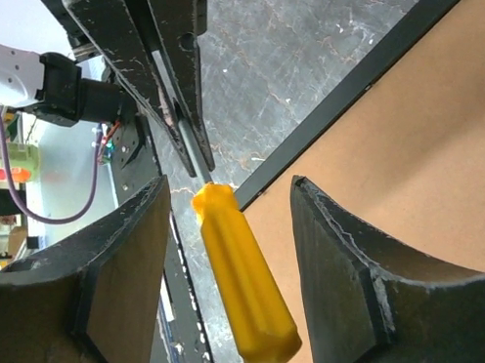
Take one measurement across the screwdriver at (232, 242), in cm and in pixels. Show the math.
Actual size ≈ 1.6 cm
Endpoints: (206, 251), (253, 235)
Size in pixels = √((253 - 206)² + (251 - 235)²) = 50 px
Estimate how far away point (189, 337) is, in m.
0.443
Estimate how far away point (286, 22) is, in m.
0.384
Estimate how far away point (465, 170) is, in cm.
22.8
